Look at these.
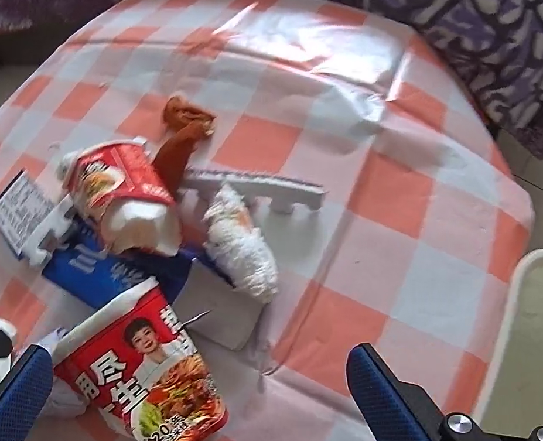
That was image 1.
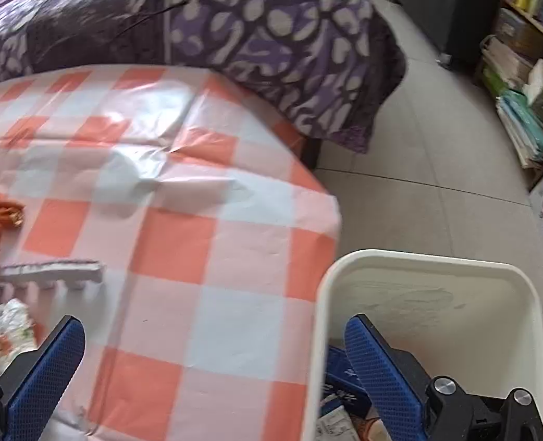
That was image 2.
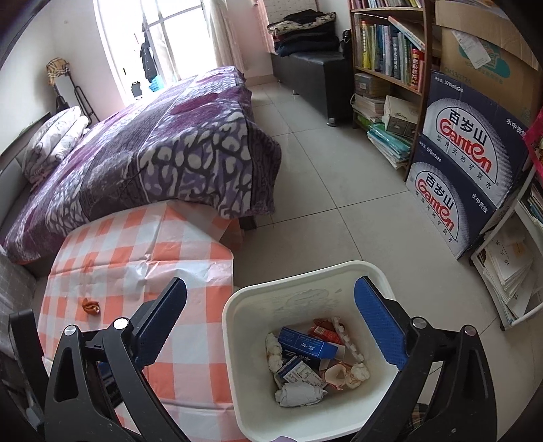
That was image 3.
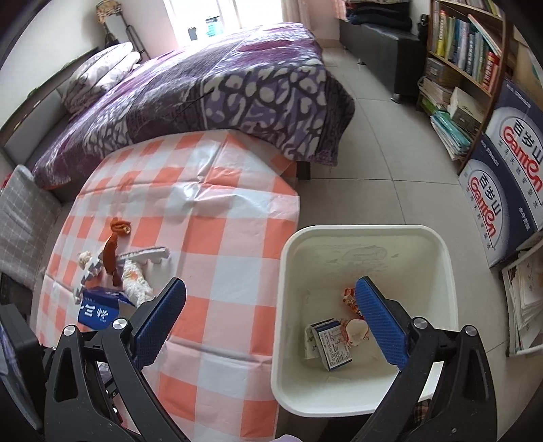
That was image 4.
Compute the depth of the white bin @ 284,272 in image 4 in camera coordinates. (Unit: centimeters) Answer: About 22.9 cm from the camera.
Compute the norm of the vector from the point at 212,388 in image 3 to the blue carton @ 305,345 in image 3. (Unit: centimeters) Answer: The distance is about 24.2 cm.
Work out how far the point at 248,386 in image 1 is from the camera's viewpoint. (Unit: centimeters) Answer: Its depth is about 20.0 cm.
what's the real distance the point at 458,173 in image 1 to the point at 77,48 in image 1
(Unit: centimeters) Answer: Roughly 48.1 cm.
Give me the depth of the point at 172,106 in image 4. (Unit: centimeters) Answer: Depth: 41.3 cm.
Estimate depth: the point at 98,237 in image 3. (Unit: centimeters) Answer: Roughly 38.3 cm from the viewpoint.
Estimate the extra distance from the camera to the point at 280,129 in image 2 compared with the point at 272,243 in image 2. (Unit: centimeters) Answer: About 22.1 cm further away.
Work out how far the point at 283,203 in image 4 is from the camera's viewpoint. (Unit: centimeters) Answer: About 29.0 cm.
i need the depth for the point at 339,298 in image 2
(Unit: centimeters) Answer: About 27.1 cm.
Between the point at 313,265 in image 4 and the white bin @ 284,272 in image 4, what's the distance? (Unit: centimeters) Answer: Just about 11.0 cm.
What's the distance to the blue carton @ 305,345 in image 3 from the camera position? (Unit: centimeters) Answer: Depth: 37.6 cm.
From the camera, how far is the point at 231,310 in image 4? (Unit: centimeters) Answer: Approximately 21.5 cm.
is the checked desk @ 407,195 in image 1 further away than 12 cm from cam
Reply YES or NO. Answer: YES
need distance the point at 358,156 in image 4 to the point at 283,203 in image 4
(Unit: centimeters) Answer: Estimated: 51.0 cm.
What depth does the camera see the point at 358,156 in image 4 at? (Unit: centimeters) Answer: I'd estimate 66.0 cm.
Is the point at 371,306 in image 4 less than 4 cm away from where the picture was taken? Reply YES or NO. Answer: NO
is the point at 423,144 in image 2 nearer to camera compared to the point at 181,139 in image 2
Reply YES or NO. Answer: NO
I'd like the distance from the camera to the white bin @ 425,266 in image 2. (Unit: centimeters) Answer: Somewhere near 23.1 cm.
